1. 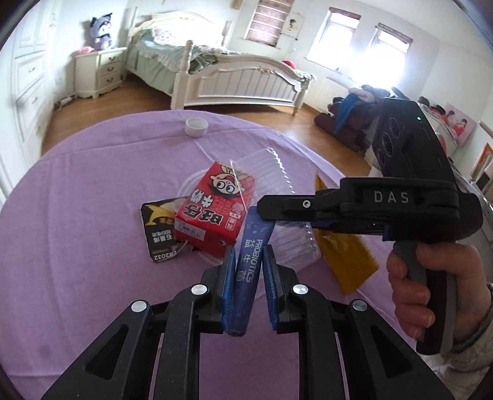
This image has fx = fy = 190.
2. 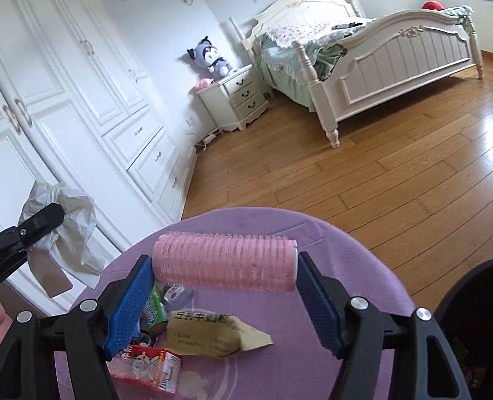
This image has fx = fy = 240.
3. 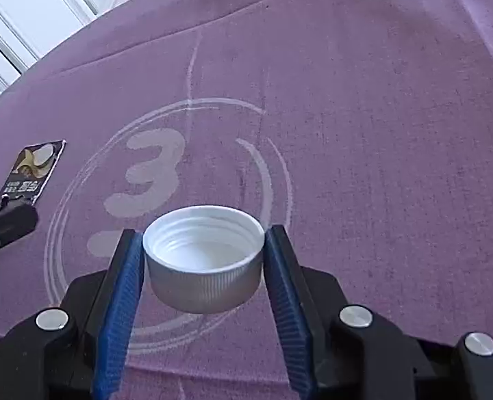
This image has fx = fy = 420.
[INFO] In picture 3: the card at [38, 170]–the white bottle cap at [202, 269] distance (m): 0.231
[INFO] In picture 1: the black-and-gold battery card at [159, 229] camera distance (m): 0.161
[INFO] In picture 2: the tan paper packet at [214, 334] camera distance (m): 0.204
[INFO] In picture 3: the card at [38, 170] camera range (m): 0.286
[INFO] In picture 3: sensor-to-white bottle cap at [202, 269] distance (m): 0.109
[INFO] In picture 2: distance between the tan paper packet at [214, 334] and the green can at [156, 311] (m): 0.096
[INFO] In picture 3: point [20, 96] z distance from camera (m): 0.374
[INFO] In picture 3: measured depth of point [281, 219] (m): 0.180
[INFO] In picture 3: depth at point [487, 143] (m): 0.150
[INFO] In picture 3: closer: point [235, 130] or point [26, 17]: point [235, 130]
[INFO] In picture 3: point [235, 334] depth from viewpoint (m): 0.159
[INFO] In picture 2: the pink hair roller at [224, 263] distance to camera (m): 0.101
